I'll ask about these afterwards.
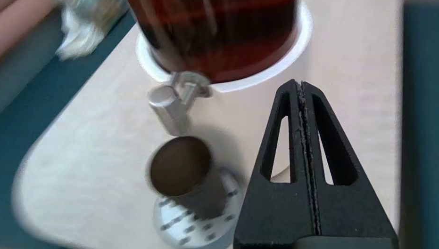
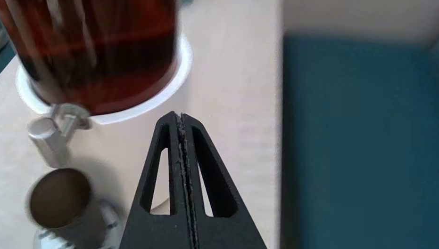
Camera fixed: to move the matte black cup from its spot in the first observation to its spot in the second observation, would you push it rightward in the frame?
no
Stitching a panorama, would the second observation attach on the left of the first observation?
no
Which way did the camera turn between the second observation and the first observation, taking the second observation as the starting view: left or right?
left
